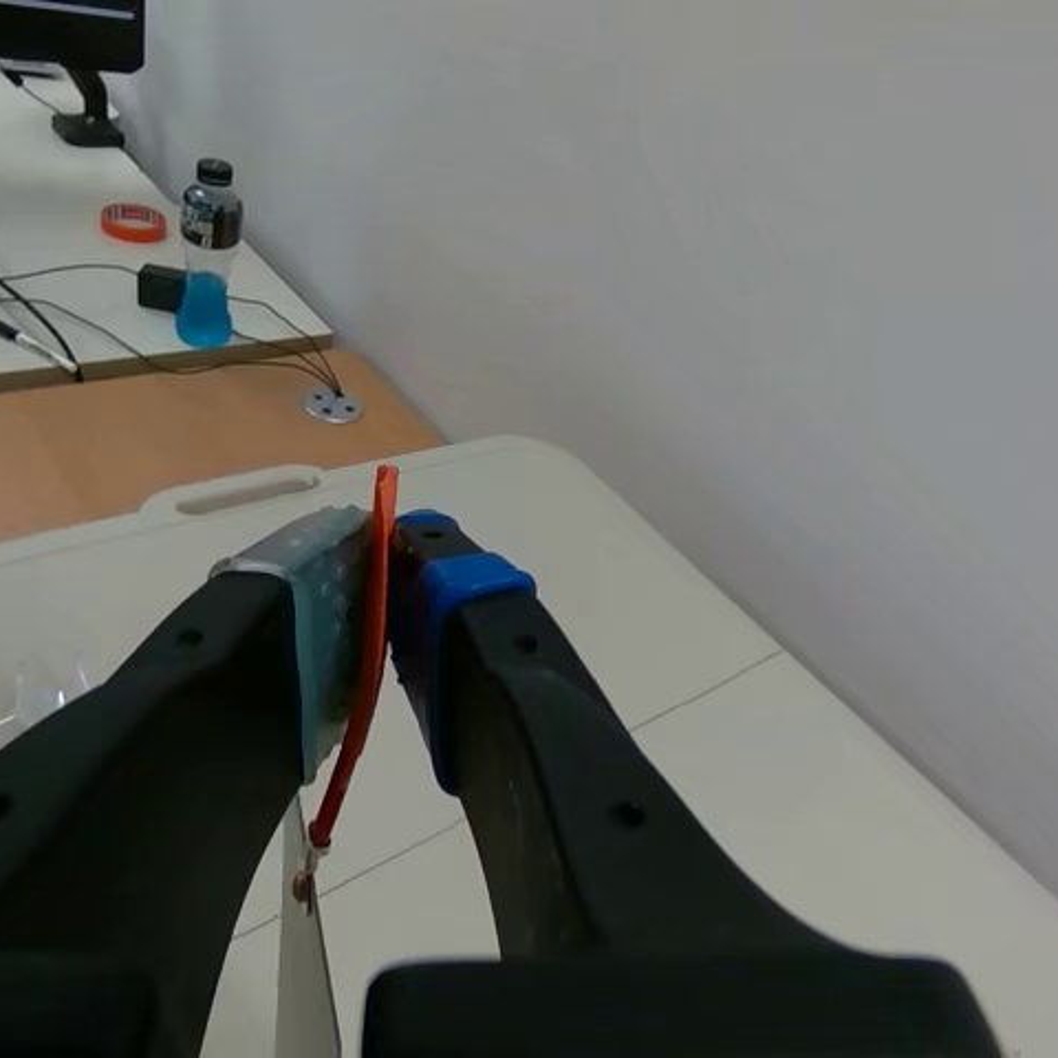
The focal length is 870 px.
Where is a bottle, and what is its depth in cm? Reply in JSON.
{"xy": [212, 208], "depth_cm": 96.4}
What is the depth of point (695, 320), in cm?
73.9
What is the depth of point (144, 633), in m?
0.48
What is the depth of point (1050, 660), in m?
0.59
